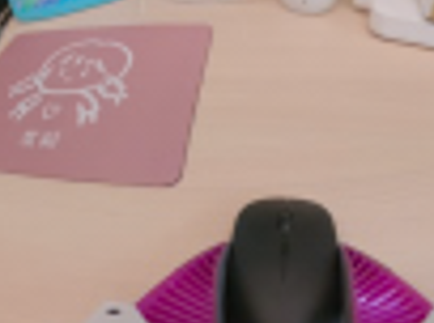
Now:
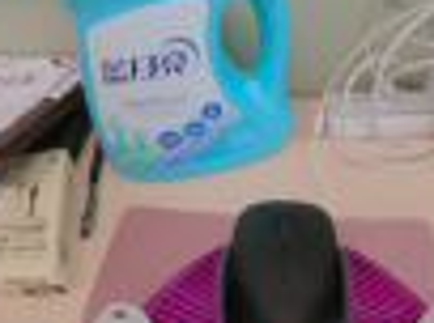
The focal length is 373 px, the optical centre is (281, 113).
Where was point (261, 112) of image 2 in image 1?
out of view
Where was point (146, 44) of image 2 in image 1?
out of view
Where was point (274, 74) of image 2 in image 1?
out of view
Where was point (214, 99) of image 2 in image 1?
out of view
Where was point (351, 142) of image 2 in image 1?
out of view
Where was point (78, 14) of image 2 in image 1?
out of view
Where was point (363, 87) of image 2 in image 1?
out of view
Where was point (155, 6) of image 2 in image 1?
out of view
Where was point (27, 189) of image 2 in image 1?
out of view
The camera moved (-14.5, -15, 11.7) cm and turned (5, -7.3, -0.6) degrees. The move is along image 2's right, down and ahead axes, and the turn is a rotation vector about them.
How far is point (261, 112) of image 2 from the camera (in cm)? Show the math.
In image 1: out of view, so can't triangulate
Depth by eye ≈ 32.4 cm
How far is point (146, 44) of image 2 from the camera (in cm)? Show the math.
In image 1: out of view, so can't triangulate
Depth by eye ≈ 24.8 cm
